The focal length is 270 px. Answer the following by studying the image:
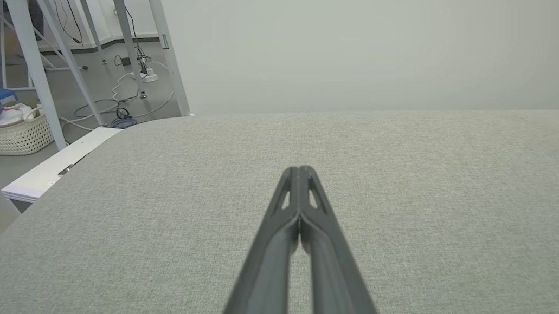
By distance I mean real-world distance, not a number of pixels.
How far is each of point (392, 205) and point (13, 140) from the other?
147.0 cm

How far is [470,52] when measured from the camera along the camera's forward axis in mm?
610

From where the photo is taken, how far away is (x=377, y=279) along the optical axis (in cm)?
20.9

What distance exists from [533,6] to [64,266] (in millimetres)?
931

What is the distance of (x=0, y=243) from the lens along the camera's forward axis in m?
0.282

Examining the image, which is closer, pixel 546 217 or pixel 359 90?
pixel 546 217

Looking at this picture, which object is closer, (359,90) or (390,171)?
(390,171)

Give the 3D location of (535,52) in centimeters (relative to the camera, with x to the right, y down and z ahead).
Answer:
(62.3, -25.5, 59.5)

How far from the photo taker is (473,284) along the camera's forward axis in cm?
19.9

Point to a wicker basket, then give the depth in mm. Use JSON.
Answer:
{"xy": [9, 133], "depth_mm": 1066}

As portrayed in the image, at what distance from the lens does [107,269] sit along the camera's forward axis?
0.237 metres

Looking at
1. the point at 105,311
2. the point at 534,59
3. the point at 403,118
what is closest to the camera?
the point at 105,311

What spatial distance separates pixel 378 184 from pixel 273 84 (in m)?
0.481

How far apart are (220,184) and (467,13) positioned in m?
0.654

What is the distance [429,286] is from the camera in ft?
0.660

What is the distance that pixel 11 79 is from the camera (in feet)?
6.288

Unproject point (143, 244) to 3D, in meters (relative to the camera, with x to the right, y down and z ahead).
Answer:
(-0.130, 0.084, 0.255)

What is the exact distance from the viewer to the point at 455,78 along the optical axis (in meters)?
0.647
